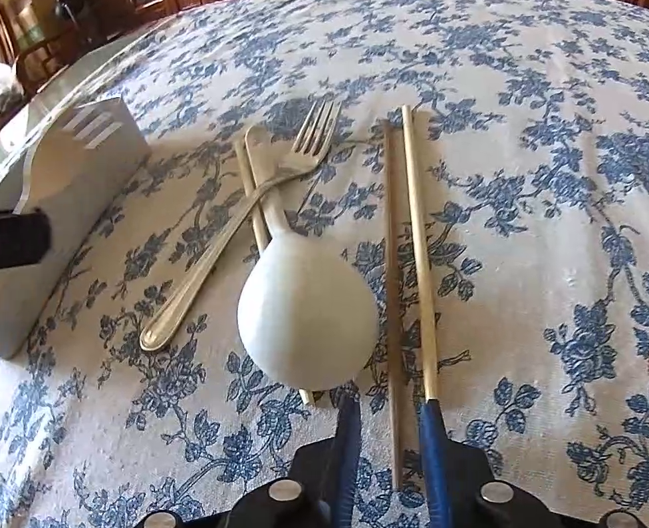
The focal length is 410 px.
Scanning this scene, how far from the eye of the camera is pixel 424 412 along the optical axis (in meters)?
0.108

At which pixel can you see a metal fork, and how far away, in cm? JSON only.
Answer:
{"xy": [233, 235], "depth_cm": 21.4}

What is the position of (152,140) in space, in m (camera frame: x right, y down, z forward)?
(-0.152, -0.109, 0.326)

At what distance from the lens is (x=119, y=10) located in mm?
1523

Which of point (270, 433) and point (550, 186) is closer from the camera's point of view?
point (270, 433)

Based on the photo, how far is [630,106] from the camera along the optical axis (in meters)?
0.221

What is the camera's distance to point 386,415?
0.136 m

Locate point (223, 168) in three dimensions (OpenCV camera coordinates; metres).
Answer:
(-0.067, -0.063, 0.261)

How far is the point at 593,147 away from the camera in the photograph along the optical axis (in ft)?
0.652

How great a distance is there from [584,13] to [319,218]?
0.449 m

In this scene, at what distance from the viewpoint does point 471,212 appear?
0.609 ft

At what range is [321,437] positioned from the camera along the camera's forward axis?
0.451ft

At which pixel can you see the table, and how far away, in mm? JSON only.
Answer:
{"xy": [624, 235], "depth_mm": 156}

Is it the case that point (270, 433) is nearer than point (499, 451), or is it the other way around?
point (499, 451)

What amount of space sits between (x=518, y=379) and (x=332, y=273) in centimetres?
7.8

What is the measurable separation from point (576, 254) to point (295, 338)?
0.411 feet

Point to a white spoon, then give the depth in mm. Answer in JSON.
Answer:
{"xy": [309, 316], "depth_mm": 143}

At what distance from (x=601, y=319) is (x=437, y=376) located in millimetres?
72

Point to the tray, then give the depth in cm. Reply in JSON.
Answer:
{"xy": [59, 235], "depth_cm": 23.8}

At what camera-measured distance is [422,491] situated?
0.116m

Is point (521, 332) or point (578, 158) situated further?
point (578, 158)
